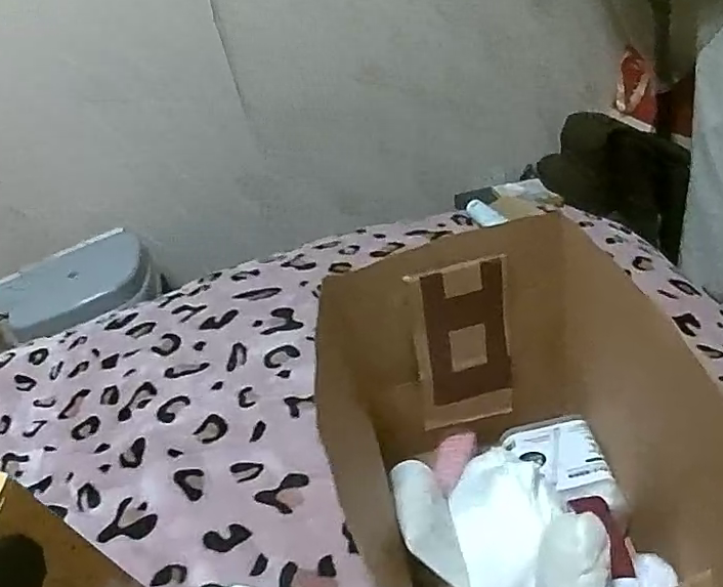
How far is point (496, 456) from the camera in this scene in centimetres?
34.7

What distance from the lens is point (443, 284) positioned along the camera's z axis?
34.7 centimetres

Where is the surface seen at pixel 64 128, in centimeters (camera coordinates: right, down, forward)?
(-58.1, -36.6, 115.7)

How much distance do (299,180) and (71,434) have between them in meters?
0.908

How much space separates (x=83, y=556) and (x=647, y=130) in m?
1.403

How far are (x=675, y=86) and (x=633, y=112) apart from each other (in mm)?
147

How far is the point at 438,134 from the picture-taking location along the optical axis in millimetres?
1373

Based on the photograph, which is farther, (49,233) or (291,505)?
(49,233)

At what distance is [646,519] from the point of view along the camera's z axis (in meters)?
0.300

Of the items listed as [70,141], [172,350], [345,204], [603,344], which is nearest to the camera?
[603,344]

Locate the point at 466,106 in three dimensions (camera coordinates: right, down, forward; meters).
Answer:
(0.232, -0.426, 1.356)

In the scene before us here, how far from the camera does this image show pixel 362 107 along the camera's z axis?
1.305 m

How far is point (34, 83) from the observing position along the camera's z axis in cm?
109.7

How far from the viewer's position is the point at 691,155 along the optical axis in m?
1.168

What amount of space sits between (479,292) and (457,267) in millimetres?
22

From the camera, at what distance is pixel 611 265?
29.6cm

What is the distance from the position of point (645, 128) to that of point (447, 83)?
0.444m

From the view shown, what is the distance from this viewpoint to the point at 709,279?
3.983ft

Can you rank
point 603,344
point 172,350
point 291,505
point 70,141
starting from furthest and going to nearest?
point 70,141, point 172,350, point 291,505, point 603,344

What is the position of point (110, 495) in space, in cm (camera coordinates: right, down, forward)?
(-19.5, 14.9, 44.1)

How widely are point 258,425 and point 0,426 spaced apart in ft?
0.996

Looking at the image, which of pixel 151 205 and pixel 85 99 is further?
pixel 151 205

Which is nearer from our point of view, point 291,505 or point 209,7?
point 291,505
